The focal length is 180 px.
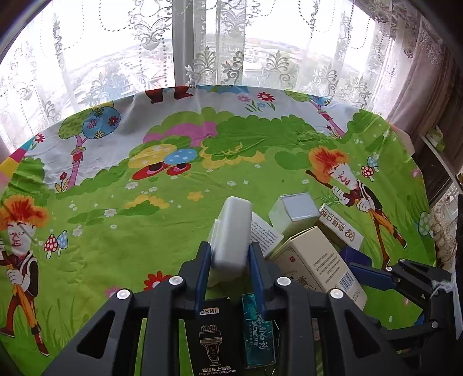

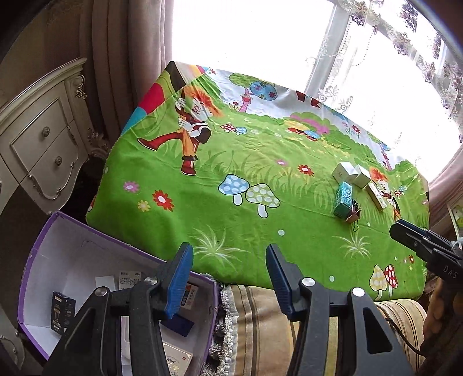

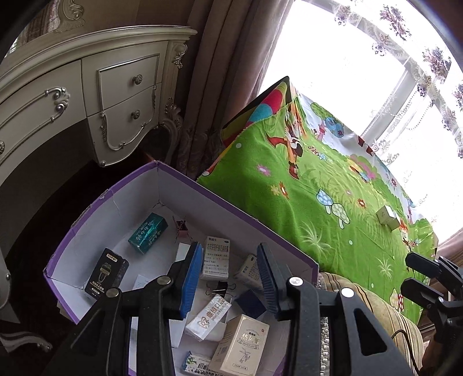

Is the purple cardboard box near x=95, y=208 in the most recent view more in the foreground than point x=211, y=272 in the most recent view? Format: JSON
{"answer": true}
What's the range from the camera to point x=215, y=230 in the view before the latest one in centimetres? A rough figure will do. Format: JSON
{"answer_cm": 24}
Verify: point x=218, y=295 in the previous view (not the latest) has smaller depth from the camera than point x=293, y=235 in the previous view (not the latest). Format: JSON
{"answer": true}
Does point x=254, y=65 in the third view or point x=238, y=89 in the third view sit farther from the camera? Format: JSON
{"answer": "point x=238, y=89 in the third view"}
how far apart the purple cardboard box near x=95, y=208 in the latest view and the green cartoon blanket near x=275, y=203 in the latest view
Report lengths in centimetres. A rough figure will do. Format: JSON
{"answer_cm": 25}
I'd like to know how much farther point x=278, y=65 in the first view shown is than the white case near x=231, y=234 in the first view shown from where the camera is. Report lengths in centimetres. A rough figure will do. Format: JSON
{"answer_cm": 25}
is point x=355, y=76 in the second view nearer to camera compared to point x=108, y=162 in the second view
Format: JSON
{"answer": false}
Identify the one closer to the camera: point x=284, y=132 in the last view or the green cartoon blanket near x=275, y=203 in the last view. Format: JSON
{"answer": "green cartoon blanket near x=275, y=203 in the last view"}
